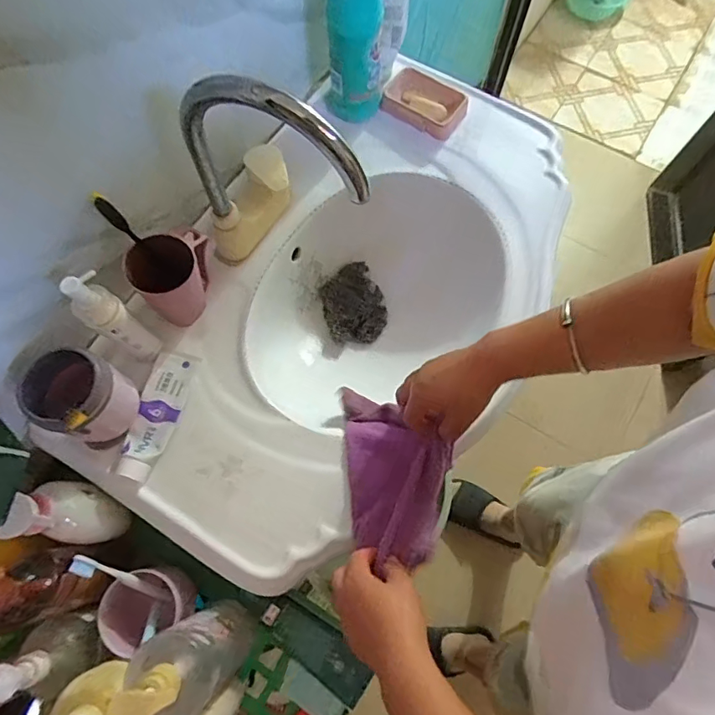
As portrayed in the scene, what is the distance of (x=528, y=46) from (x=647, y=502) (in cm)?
181.5

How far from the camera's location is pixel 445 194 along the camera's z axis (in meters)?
0.745

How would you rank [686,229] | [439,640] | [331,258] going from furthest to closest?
[686,229], [439,640], [331,258]

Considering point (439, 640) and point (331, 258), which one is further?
point (439, 640)

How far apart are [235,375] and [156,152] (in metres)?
0.274

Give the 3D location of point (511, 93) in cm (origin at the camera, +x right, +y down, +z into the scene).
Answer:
(52.9, -90.4, 167.9)

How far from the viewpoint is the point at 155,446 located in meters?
0.580

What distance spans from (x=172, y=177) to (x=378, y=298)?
0.357 metres

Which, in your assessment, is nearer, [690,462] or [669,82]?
[690,462]

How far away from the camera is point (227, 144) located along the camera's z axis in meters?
0.658

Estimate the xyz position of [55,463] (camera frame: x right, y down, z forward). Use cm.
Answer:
(-37.5, 13.1, 60.9)

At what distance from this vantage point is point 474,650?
3.477 ft

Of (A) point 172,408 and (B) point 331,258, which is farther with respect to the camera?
(B) point 331,258

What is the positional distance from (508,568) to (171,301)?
106.7 centimetres

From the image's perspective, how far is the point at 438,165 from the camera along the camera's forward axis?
0.730 m

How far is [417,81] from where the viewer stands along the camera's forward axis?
0.736 metres

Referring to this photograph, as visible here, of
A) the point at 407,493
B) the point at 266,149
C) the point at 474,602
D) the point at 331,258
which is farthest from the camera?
the point at 474,602

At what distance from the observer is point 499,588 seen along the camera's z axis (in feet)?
4.108

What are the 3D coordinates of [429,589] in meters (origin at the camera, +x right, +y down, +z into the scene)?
(0.198, 0.634, 1.338)

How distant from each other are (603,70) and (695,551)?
6.271 feet

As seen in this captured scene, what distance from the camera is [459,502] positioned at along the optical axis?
48.88 inches

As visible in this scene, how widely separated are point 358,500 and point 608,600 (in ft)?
1.040

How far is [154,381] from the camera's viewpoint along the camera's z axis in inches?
24.09
